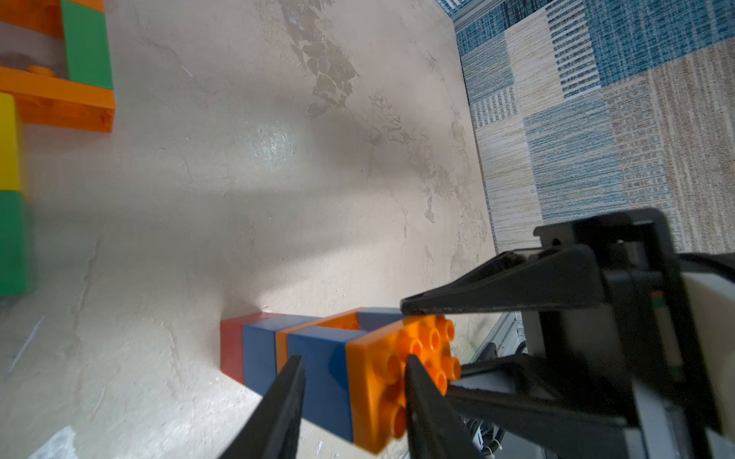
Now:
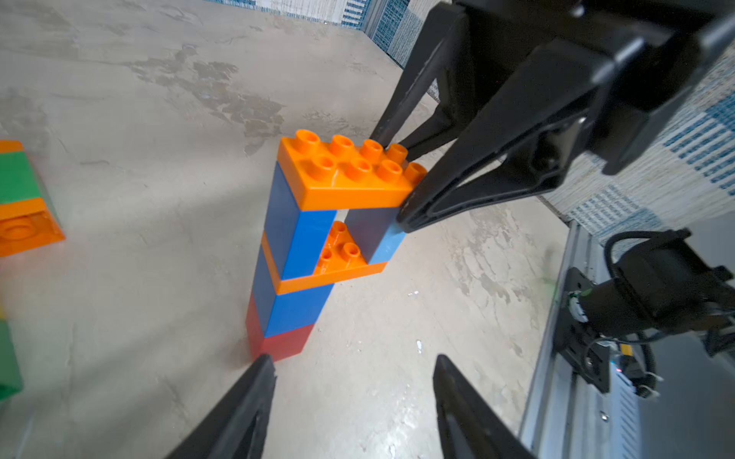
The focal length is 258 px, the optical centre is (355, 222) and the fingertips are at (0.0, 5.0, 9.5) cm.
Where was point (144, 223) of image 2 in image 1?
[192, 150]
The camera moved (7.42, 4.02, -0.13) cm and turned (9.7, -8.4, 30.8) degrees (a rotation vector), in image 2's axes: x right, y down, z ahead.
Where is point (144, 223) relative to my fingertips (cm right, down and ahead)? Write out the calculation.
In image 1: (192, 150)
Lens distortion: small
With the camera's turn undone = (192, 150) rotated by (-9.7, 8.4, -30.8) degrees = (239, 273)
Disparity in x = 239 - 144 = 95 px
Pixels from centre = 239 - 355 = -116 px
Depth = (focal length × move right - pixels from centre × move ahead) / disparity = (258 × 7.42 - (-116) × (-0.13)) / 95 = (1914.36 - 15.08) / 95 = 1899.28 / 95 = 20.0 cm
Right of the camera = (x - centre x) × depth / focal length = (144 - 355) × 20.0 / 258 = -16.4 cm
Down from the camera = (y - centre y) × depth / focal length = (223 - 222) × 20.0 / 258 = 0.1 cm
Offset = (right, down, depth) - fingertips = (-16.4, 0.1, 20.0) - (0.0, 5.0, 9.5) = (-16.4, -4.9, 10.5) cm
Between the fingers? no
